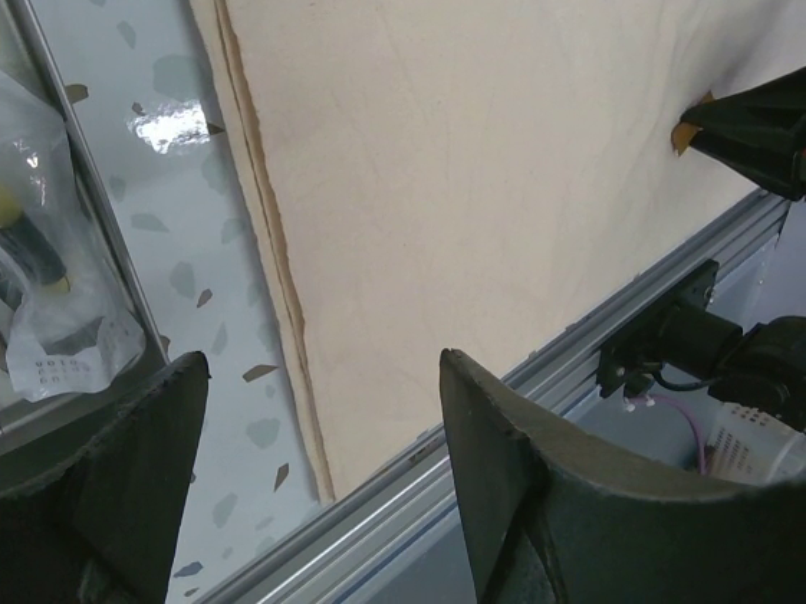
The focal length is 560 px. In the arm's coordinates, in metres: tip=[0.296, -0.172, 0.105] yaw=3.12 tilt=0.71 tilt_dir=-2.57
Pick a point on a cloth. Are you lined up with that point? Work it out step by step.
Cloth: pixel (459, 92)
Where the gripper would land if lowered vertically: (190, 236)
Gap right in the image ~ 0.137 m
Gap up in the image ~ 0.042 m
Image right, in the arm's axes = (cos(yaw), sin(yaw)) = (cos(3.12), sin(3.12)) = (-1.000, 0.022)
Image up, in the arm's axes = (-sin(yaw), cos(yaw)) = (-0.022, -1.000)
Move = gap right * image right + gap up * image up = 0.137 * (-1.000, 0.022) + 0.042 * (-0.022, -1.000) = (-0.138, -0.039) m
Goal = tip + move = (0.296, -0.172) + (-0.138, -0.039) = (0.158, -0.211) m
Distance to move = sqrt((-0.138)**2 + (-0.039)**2) = 0.143 m
Lined up (within 0.02 m)? 0.143 >= 0.02, so no
